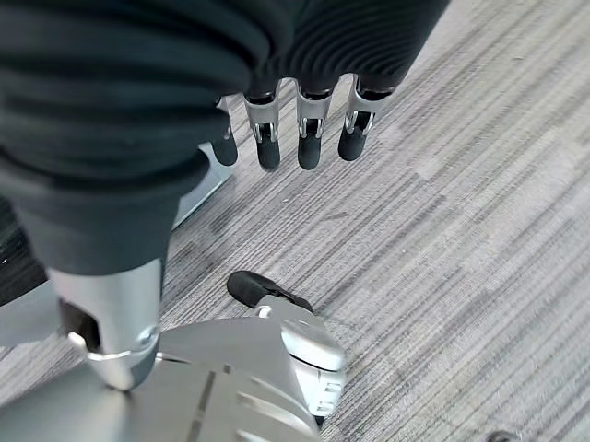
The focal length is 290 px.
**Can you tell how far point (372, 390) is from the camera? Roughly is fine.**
about 52 cm

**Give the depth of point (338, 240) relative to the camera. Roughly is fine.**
about 57 cm

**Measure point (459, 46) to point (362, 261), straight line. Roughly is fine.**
about 50 cm

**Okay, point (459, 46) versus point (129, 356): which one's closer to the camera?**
point (129, 356)

